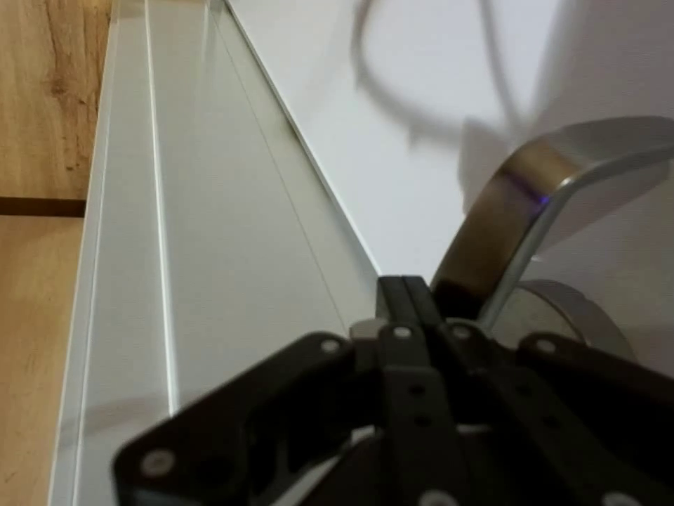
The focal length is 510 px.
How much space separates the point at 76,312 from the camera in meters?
0.277

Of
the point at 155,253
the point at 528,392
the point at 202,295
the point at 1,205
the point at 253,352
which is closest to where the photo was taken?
the point at 528,392

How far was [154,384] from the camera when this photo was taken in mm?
243

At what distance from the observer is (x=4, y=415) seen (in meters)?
0.657

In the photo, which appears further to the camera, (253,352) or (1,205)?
(1,205)

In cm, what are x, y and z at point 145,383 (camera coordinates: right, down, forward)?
(-9.2, 6.3, 24.3)

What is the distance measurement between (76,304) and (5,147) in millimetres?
919

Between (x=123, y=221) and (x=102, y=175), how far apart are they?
7.1cm

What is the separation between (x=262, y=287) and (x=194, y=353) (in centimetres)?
6.7

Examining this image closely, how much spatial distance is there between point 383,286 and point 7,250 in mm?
972

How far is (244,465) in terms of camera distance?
0.282ft

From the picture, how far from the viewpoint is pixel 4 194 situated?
3.471ft

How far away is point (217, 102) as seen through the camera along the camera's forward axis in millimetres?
516

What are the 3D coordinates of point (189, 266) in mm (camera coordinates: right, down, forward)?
(-90, 8, 309)

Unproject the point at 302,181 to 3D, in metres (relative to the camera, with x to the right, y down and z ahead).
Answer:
(-0.029, -0.060, 0.433)

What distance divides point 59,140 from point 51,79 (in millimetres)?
127

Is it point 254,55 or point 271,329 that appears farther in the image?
point 254,55

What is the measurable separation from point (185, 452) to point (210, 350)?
0.180 m

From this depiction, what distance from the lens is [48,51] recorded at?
92.0cm

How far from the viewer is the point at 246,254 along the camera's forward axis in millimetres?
331

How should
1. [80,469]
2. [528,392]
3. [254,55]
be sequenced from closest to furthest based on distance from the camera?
1. [528,392]
2. [80,469]
3. [254,55]

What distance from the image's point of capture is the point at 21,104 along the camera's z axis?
96.1 cm

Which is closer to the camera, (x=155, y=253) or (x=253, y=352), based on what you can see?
(x=253, y=352)
